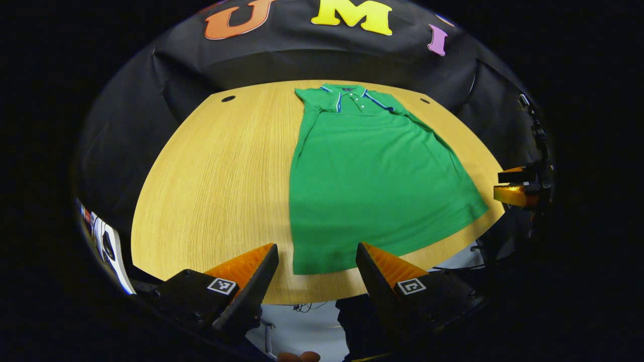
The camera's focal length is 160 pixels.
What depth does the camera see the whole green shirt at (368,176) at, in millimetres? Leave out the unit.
226
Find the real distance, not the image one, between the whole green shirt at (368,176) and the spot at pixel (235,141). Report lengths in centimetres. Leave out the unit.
24.6
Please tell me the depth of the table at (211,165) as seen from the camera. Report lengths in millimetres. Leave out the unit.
228
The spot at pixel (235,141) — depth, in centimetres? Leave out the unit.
26.5
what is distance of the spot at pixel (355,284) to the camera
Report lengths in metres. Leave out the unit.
0.143
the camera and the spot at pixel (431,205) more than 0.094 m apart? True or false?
true
